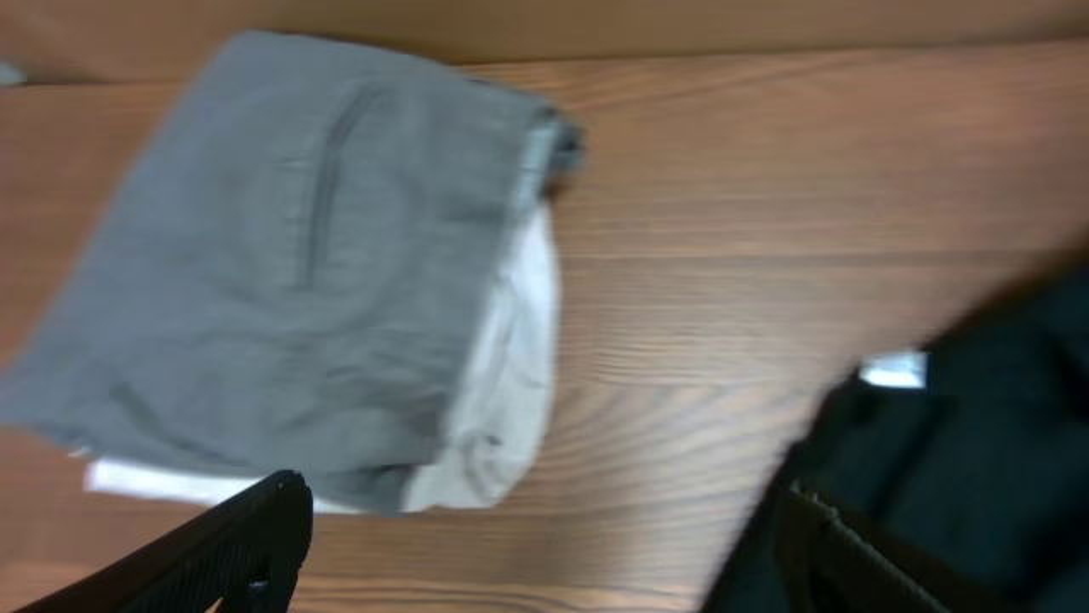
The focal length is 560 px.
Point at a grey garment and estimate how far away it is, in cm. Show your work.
Location: (247, 349)
Opposite edges: (196, 469), (385, 52)
Size in the image = √((385 − 196)² + (469 − 52)²) = 458 px
True size ≈ 24.7 cm
Distance = focal length × true size / size in the image = 560 × 24.7 / 458 = 30.2 cm
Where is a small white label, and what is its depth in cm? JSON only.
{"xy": [894, 368], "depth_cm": 35.0}
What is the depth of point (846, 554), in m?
0.074
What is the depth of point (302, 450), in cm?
25.9
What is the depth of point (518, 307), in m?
0.346
